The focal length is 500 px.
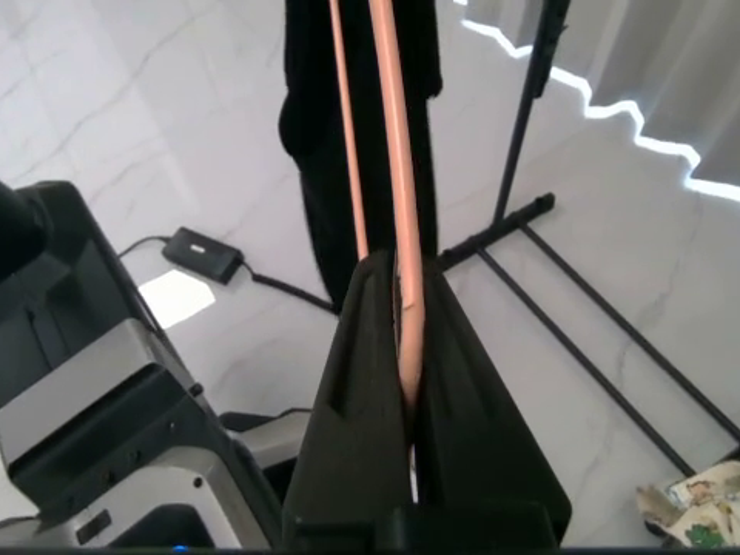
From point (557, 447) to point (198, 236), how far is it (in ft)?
3.360

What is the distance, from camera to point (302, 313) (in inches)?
49.10

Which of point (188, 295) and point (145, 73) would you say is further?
point (145, 73)

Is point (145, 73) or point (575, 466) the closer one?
point (575, 466)

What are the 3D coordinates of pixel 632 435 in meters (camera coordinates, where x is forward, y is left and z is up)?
(1.073, -0.562, -0.338)

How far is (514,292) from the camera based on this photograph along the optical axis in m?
1.254

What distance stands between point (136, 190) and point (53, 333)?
1.166 metres

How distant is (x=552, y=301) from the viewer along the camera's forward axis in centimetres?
124.5

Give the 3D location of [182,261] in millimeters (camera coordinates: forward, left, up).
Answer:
(1312, 500, 43)

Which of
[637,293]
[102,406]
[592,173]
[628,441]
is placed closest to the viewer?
[102,406]

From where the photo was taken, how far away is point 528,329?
47.69 inches

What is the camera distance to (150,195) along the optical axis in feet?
4.769

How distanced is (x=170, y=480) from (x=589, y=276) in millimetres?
1161

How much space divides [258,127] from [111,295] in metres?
1.229

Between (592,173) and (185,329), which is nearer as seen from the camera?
(185,329)

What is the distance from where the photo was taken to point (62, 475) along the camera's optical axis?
38.7 centimetres

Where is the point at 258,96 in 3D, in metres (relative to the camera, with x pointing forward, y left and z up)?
(1.630, 0.369, 0.599)

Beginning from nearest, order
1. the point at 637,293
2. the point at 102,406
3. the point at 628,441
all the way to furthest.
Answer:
the point at 102,406 < the point at 628,441 < the point at 637,293

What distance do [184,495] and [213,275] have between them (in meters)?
0.975

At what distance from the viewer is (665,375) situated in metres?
1.134

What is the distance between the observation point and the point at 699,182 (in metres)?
1.346

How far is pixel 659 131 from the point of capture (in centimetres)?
137.9

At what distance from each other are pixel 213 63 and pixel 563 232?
1.286 meters
